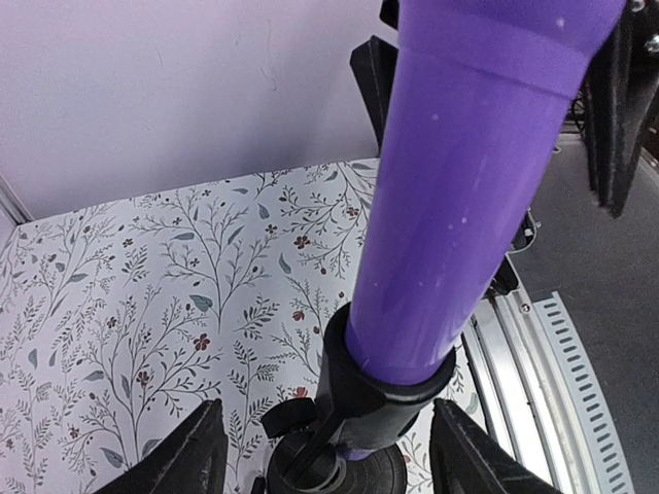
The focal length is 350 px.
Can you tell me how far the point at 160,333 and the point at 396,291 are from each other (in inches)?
13.43

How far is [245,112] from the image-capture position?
48.6cm

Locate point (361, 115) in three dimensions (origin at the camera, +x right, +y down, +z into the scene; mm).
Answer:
(55, -196, 517)

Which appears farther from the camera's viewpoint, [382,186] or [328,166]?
[328,166]

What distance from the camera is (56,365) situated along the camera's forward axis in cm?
31.5

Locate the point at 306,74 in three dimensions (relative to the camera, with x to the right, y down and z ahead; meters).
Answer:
(-0.028, -0.236, 0.456)

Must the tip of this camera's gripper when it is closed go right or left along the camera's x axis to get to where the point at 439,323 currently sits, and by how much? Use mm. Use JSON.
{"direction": "right", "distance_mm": 26}

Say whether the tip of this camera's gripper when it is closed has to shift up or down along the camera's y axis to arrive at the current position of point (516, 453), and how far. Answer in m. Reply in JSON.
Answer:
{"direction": "down", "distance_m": 0.131}

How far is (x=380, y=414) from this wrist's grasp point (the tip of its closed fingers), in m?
0.016

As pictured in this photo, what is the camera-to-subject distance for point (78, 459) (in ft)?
0.807

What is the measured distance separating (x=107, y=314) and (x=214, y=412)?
0.359 m

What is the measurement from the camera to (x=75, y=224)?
0.475 metres

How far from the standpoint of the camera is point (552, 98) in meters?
0.046

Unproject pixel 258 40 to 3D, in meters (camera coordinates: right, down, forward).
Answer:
(-0.089, -0.268, 0.408)

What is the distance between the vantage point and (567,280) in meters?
0.341

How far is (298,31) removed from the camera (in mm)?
406

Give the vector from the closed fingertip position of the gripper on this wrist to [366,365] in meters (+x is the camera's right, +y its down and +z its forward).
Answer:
(0.011, -0.017, 0.001)

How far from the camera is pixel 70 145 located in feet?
1.520

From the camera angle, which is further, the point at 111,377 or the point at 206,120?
the point at 206,120

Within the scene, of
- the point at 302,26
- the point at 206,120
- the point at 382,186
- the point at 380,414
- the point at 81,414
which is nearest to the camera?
the point at 382,186

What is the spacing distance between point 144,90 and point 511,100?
52.0 centimetres

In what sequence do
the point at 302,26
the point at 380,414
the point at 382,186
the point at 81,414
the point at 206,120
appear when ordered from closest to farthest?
the point at 382,186, the point at 380,414, the point at 81,414, the point at 302,26, the point at 206,120

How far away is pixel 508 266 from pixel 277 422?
1.025 ft

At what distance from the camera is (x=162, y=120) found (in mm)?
471

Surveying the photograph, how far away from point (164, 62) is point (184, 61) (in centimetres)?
3.0

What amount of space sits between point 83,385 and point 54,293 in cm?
16.6

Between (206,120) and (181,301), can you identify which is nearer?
(181,301)
